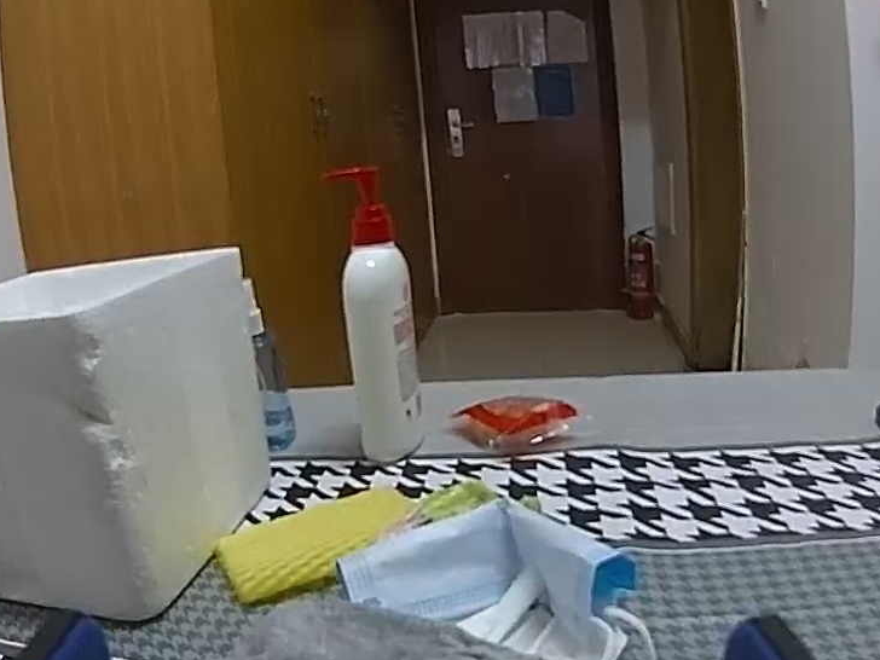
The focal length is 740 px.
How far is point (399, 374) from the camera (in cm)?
49.8
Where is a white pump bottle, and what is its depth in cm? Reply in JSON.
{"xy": [378, 330], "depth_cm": 48.1}
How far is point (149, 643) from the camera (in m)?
0.333
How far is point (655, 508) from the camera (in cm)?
41.3
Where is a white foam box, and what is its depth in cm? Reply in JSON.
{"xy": [76, 439], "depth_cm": 31.3}
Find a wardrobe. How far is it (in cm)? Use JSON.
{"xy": [172, 64], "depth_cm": 141.9}
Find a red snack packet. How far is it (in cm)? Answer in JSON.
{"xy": [516, 417], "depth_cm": 50.5}
